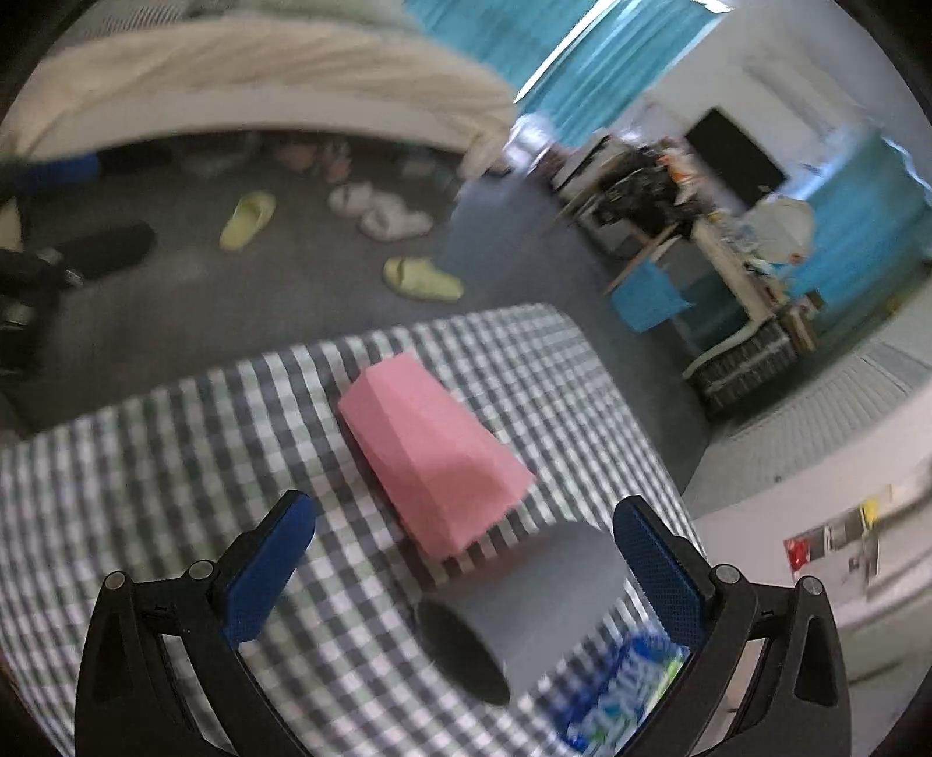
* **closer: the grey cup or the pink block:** the grey cup
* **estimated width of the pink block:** 5.4cm
